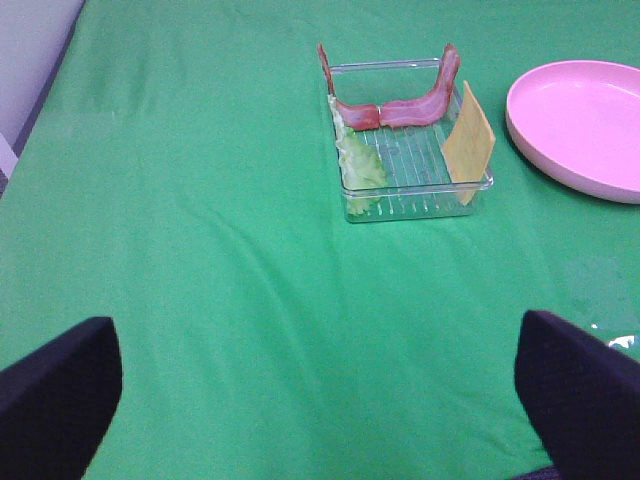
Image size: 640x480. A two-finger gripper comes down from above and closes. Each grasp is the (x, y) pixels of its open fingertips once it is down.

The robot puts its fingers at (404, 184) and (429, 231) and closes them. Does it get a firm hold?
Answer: Yes

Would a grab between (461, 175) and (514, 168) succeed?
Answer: No

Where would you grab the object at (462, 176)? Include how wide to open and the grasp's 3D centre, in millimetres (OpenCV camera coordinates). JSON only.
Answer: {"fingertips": [[317, 189], [385, 177]], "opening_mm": 70, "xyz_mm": [33, -34, 485]}

